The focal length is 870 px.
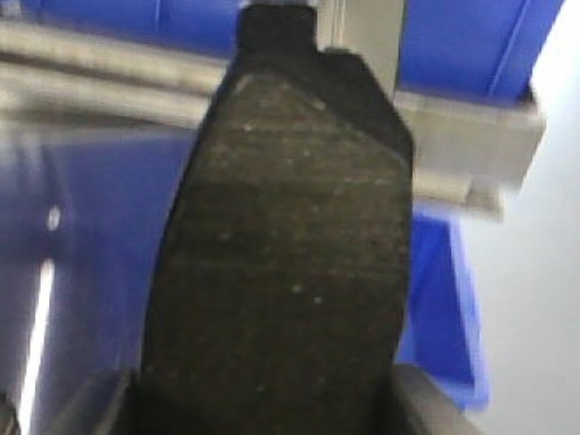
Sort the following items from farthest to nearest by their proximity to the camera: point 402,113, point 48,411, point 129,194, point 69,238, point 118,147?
point 402,113
point 118,147
point 129,194
point 69,238
point 48,411

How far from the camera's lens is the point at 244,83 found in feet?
0.36

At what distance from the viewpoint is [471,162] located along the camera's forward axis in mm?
747

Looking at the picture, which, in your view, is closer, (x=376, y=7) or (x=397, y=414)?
(x=397, y=414)

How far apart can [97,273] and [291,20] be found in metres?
0.45

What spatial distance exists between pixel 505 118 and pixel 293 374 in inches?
25.26

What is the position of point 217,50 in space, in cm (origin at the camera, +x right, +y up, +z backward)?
(-5.9, 13.7, -71.7)

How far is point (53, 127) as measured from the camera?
680 mm

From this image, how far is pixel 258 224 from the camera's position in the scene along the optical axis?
0.11 m

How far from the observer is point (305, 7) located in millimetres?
123

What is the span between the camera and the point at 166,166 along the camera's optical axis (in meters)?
0.64

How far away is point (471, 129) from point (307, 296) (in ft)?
2.09

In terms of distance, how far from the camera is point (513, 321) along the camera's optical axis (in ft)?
5.45

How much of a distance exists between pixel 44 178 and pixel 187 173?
1.767ft

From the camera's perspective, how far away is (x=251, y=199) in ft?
0.36

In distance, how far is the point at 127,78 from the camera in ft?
2.33

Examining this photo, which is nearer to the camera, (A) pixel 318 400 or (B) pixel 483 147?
(A) pixel 318 400

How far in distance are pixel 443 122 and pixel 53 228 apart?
0.33 meters

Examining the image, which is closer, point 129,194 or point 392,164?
point 392,164

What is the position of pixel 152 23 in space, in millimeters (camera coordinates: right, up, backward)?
(-116, 165, -740)

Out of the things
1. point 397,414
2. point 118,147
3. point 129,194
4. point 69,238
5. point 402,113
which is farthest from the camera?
point 402,113

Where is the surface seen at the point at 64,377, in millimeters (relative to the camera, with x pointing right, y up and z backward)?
(-124, -88, -479)

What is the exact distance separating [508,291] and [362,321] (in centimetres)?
167.4
